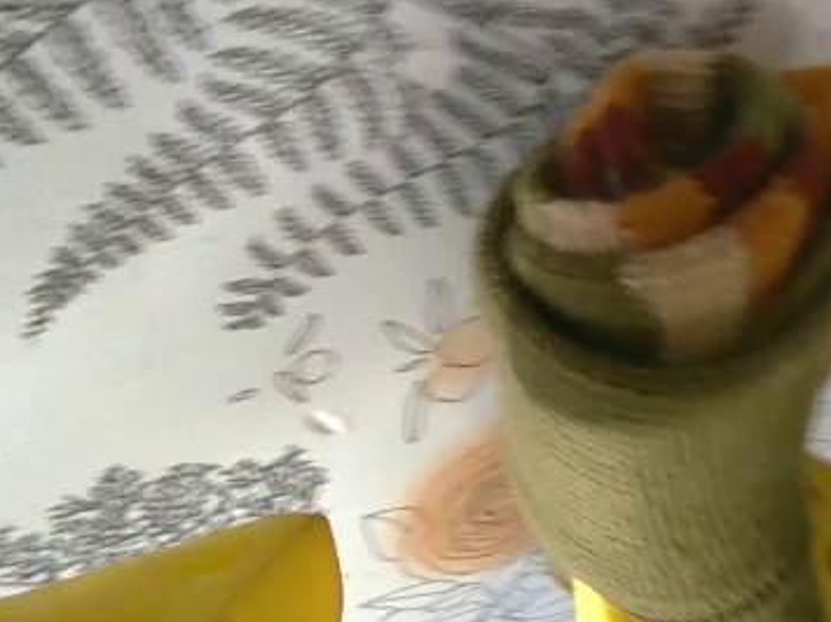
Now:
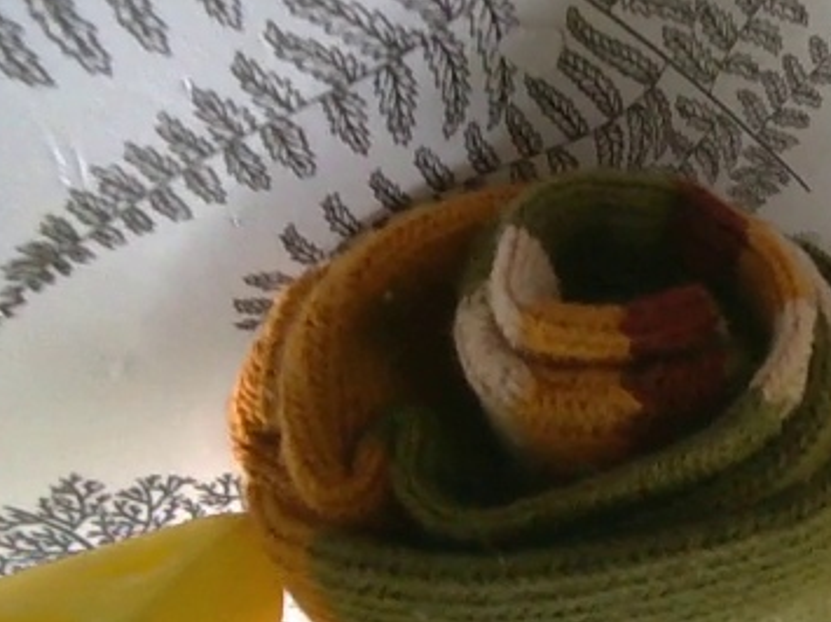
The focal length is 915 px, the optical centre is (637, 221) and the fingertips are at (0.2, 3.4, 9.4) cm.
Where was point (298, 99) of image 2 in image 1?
[237, 132]
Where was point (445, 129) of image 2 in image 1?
[364, 144]
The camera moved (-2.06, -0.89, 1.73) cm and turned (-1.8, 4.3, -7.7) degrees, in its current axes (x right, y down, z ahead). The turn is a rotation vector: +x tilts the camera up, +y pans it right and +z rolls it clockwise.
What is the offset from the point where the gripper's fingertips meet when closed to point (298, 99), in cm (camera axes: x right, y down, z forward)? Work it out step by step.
Same point in image 1: (237, 132)
Lens distortion: small
Without the rotation = (237, 132) rotated by (1.8, -4.3, 7.7) degrees = (169, 39)
Parallax in x = 169 − 298 = -129 px
Pixels from centre = 169 − 637 = -468 px
Depth = (focal length × move right − pixels from centre × move ahead) ÷ parallax = (915 × (-2.06) − (-468) × 1.73) ÷ (-129) = (-1884.9 − (-809.64)) ÷ (-129) = -1075.26 ÷ (-129) = 8.3 cm
Right of the camera = (x − centre x) × depth ÷ focal length = (298 − 637) × 8.3 ÷ 915 = -3.1 cm
Down from the camera = (y − centre y) × depth ÷ focal length = (99 − 221) × 8.3 ÷ 915 = -1.1 cm
Offset = (right, down, depth) − fingertips = (-3.1, -1.1, 8.3) − (0.2, 3.4, 9.4) = (-3.3, -4.5, -1.1) cm
Between the fingers? no
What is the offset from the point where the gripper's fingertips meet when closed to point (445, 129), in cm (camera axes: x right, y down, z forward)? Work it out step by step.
Same point in image 1: (364, 144)
Lens distortion: small
Without the rotation = (364, 144) rotated by (1.8, -4.3, 7.7) degrees = (302, 71)
Parallax in x = 302 − 445 = -143 px
Pixels from centre = 302 − 637 = -335 px
Depth = (focal length × move right − pixels from centre × move ahead) ÷ parallax = (915 × (-2.06) − (-335) × 1.73) ÷ (-143) = (-1884.9 − (-579.55)) ÷ (-143) = -1305.35 ÷ (-143) = 9.1 cm
Right of the camera = (x − centre x) × depth ÷ focal length = (445 − 637) × 9.1 ÷ 915 = -1.9 cm
Down from the camera = (y − centre y) × depth ÷ focal length = (129 − 221) × 9.1 ÷ 915 = -0.9 cm
Offset = (right, down, depth) − fingertips = (-1.9, -0.9, 9.1) − (0.2, 3.4, 9.4) = (-2.1, -4.3, -0.3) cm
Between the fingers? no
